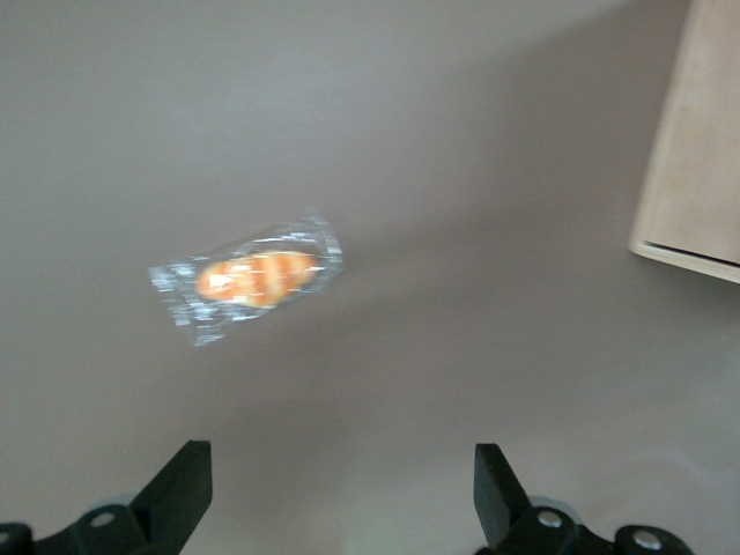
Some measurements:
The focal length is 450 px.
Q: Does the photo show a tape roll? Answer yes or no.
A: no
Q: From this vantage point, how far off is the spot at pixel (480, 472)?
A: Roughly 140 mm from the viewpoint.
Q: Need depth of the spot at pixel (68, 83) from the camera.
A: It's about 452 mm away.
